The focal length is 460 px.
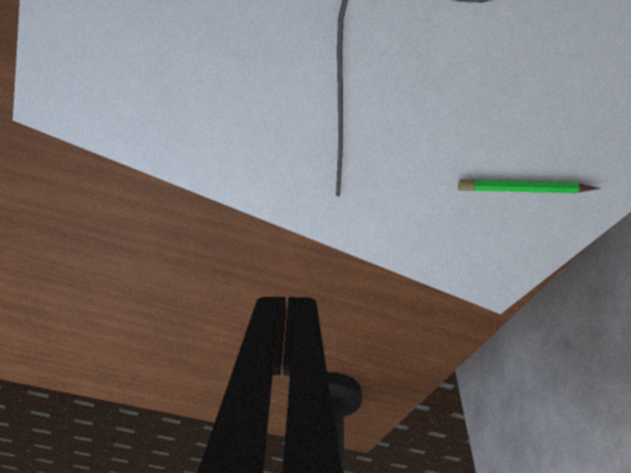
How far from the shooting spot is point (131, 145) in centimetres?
38.2

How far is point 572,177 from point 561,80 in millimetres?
91

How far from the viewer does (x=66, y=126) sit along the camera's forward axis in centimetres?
37.3

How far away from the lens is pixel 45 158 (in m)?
0.394

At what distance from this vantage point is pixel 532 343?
0.773 meters

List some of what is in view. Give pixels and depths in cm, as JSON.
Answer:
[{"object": "pencil", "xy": [523, 186], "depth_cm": 38.2}]

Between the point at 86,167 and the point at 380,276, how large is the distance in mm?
292

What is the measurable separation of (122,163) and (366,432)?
0.537 metres

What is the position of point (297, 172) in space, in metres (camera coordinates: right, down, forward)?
(-0.015, -0.054, 0.393)

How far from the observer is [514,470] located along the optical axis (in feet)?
2.406

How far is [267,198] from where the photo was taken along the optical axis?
0.413m

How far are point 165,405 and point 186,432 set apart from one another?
1.829 metres

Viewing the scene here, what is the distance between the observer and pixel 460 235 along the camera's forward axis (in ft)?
1.419

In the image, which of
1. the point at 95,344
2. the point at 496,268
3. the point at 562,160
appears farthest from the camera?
the point at 95,344

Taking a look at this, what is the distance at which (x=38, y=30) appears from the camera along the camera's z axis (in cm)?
32.2

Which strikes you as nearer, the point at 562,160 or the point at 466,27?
the point at 466,27

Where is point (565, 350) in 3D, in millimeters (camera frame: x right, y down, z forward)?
(379, 173, 703)
